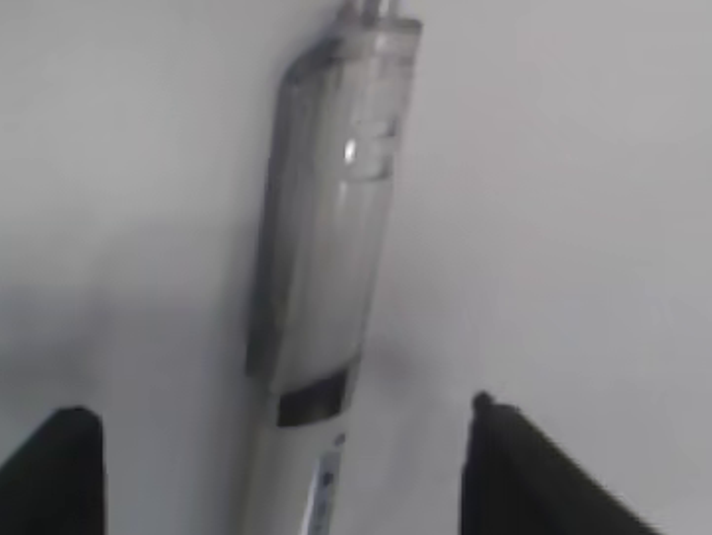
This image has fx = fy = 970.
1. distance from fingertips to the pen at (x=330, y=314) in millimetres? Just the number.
21
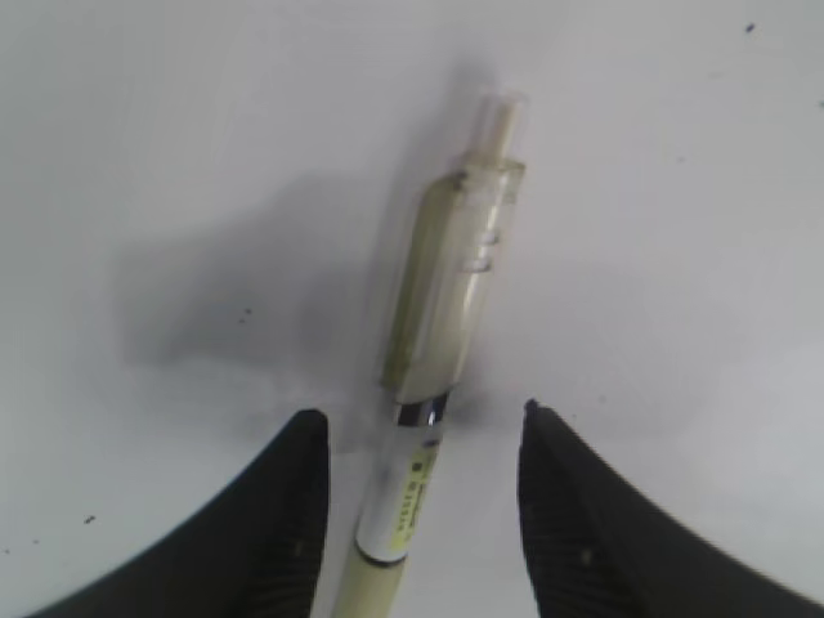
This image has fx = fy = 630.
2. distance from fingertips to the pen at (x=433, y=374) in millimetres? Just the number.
16
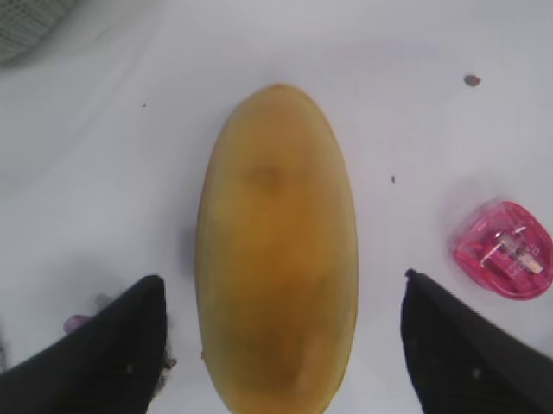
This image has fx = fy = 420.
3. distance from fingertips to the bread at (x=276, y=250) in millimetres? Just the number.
17
